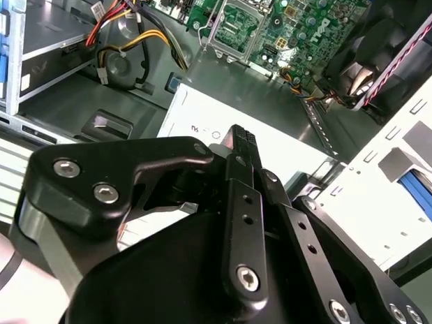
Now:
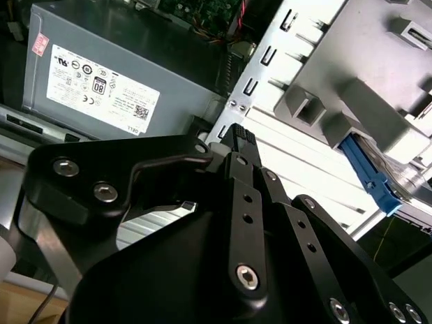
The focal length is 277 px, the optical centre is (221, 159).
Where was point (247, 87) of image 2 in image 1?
[367, 157]
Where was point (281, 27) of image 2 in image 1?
[410, 111]
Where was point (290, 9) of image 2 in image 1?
[421, 99]
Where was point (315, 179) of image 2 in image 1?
[365, 206]
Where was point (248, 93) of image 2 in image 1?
[367, 161]
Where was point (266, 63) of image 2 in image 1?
[390, 139]
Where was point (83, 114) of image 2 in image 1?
hidden
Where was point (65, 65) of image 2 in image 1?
[197, 131]
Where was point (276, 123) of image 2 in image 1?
hidden
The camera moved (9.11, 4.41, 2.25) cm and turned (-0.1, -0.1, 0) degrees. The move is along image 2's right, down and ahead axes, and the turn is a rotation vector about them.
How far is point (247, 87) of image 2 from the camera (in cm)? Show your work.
Match in image 1: (367, 157)
Lens distortion: small
Without the rotation = (367, 157) rotated by (0.1, 0.1, 0) degrees = (368, 157)
Disparity in x = 368 - 247 = 121 px
Pixels from centre = 368 - 221 = 147 px
Depth = (focal length × move right - pixels from centre × move ahead) / disparity = (277 × 9.11 - 147 × 2.25) / 121 = (2523.47 - 330.75) / 121 = 2192.72 / 121 = 18.1 cm
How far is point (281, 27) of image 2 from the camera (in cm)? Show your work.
Match in image 1: (410, 111)
Lens distortion: small
Without the rotation = (410, 111) rotated by (0.1, 0.1, 0) degrees = (411, 110)
Disparity in x = 411 - 281 = 130 px
Pixels from centre = 411 - 221 = 190 px
Depth = (focal length × move right - pixels from centre × move ahead) / disparity = (277 × 9.11 - 190 × 2.25) / 130 = (2523.47 - 427.5) / 130 = 2095.97 / 130 = 16.1 cm
